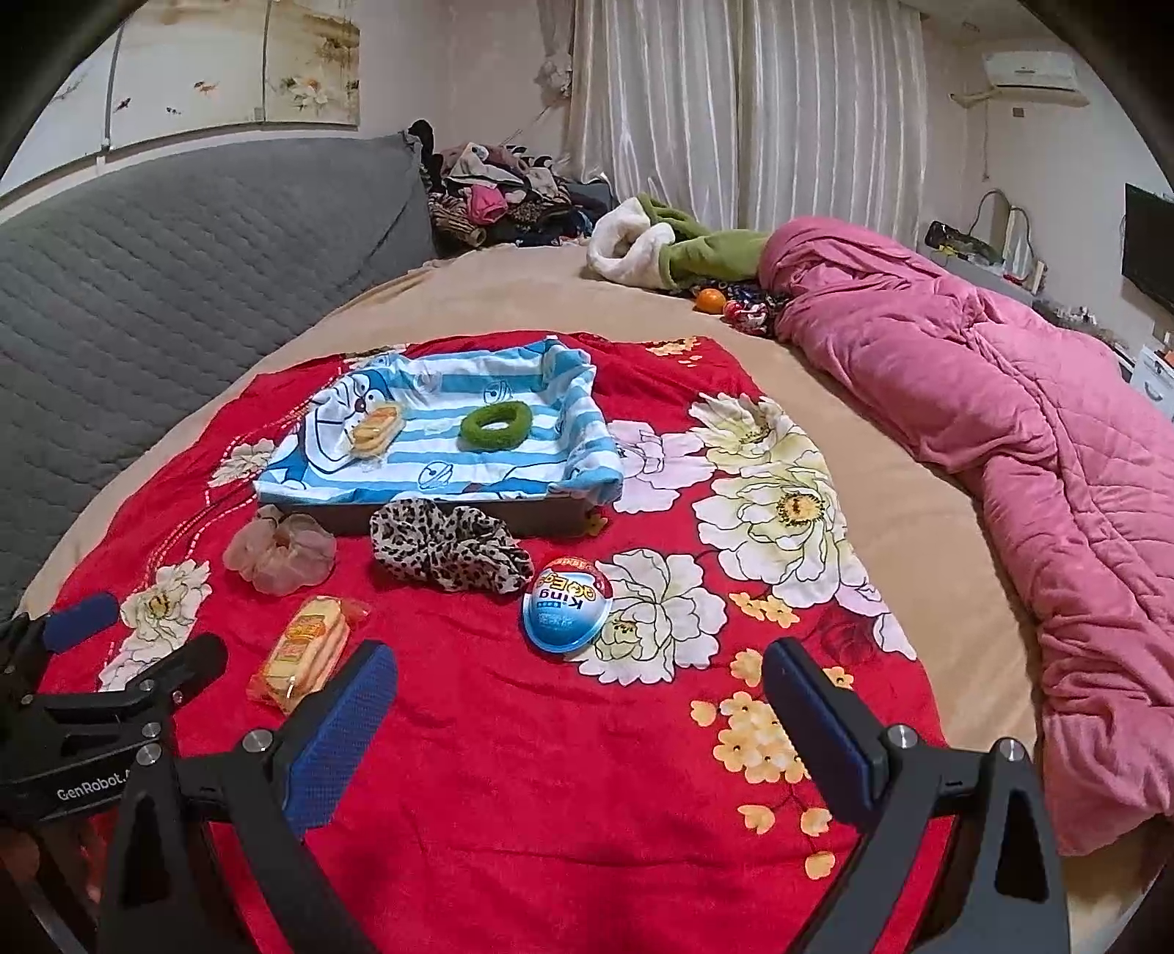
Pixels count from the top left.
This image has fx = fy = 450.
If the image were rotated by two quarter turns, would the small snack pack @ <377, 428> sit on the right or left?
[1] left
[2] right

2

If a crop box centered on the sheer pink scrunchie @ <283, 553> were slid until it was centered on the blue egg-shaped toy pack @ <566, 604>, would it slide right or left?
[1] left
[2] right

2

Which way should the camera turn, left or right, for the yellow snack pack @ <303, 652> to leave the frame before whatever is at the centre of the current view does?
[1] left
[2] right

2

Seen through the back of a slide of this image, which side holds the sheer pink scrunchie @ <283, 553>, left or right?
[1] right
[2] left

1

